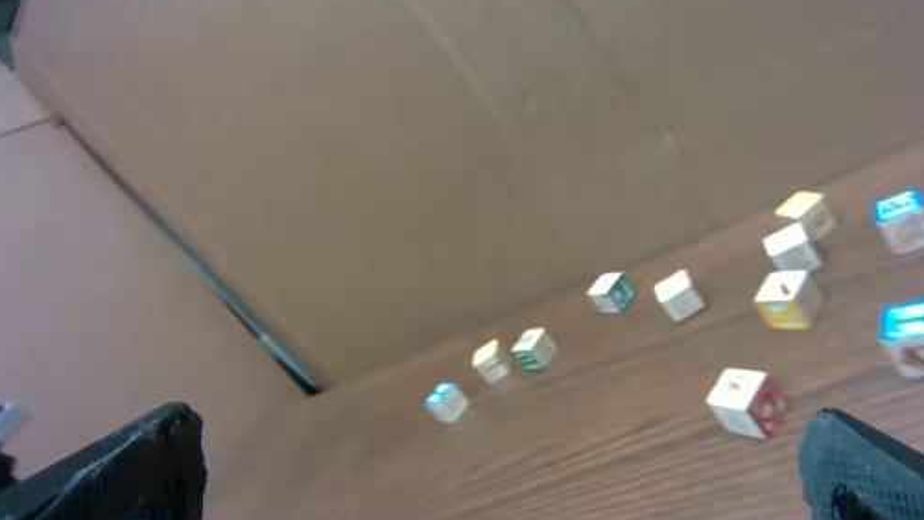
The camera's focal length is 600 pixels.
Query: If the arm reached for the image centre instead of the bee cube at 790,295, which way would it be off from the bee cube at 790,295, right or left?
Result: left
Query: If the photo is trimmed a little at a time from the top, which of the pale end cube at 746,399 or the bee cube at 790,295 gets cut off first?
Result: the bee cube
